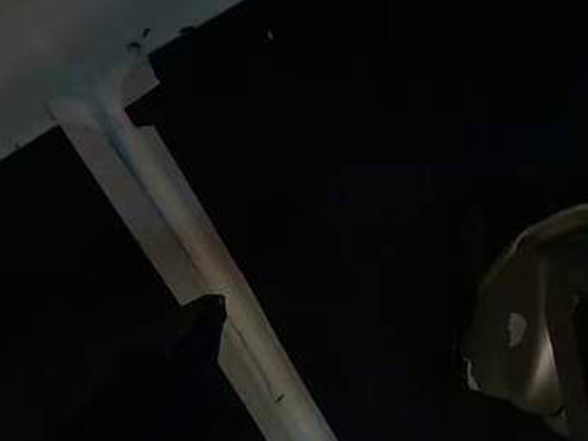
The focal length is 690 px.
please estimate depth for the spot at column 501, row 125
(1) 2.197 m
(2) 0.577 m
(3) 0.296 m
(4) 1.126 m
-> 2
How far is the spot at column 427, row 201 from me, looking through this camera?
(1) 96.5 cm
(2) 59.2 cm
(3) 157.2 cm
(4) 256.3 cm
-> 2
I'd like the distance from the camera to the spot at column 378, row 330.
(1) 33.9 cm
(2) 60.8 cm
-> 2
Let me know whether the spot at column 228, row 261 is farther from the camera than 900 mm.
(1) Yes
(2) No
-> 2
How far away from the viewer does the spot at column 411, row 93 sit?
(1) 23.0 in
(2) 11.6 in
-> 1
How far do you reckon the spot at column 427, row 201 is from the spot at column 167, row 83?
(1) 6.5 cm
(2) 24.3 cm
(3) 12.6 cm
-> 2
